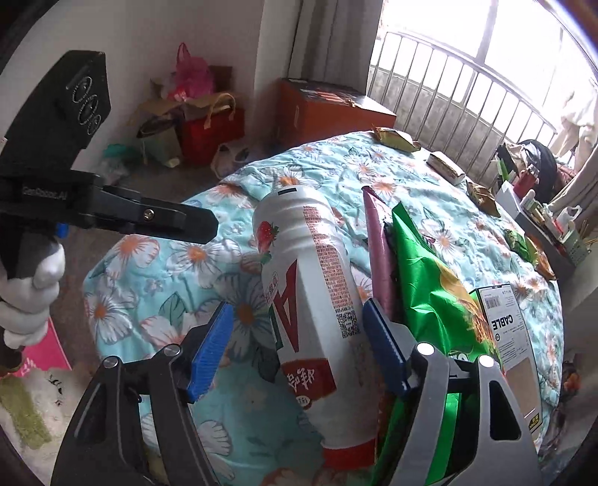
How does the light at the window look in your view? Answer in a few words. Very bright and overexposed
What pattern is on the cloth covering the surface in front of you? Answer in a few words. A floral pattern
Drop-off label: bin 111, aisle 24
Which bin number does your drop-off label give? The label gives bin 111.
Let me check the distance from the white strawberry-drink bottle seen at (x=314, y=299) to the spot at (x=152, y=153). around 130.1 centimeters
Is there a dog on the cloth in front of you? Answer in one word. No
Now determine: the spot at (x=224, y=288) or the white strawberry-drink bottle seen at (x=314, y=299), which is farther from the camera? the spot at (x=224, y=288)
